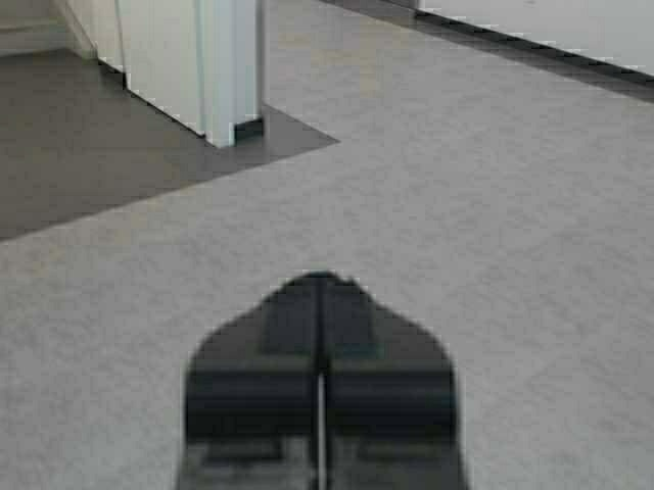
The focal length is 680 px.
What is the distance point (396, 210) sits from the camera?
8.181ft

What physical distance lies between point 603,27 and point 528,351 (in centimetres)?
320.4

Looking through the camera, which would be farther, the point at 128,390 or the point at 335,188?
the point at 335,188

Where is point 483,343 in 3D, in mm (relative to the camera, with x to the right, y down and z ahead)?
(430, 223, 1865)

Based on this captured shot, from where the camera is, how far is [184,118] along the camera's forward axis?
3.017 meters

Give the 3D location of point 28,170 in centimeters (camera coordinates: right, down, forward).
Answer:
(-115.0, -35.3, 261.1)

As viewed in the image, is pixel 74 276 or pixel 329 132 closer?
pixel 74 276

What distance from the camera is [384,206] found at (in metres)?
2.511

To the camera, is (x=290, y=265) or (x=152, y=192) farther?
(x=152, y=192)

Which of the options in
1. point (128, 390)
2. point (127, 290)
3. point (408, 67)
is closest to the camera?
point (128, 390)

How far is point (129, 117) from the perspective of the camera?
122.24 inches

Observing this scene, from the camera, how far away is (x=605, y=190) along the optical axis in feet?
9.002

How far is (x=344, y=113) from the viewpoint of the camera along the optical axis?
3.310 m

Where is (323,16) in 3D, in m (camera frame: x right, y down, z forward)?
(-0.028, -1.800, 4.964)

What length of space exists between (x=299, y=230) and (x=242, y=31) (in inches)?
36.36

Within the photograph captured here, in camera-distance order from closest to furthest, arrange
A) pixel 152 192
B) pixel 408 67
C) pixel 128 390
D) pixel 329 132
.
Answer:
pixel 128 390 < pixel 152 192 < pixel 329 132 < pixel 408 67

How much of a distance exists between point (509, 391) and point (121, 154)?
1851 millimetres

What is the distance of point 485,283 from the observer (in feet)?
6.958

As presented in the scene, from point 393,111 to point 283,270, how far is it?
1.553 meters

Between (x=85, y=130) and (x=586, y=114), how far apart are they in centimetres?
246.4

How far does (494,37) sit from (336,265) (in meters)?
3.410

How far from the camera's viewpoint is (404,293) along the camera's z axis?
6.718 feet

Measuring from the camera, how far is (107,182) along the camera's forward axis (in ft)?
8.413
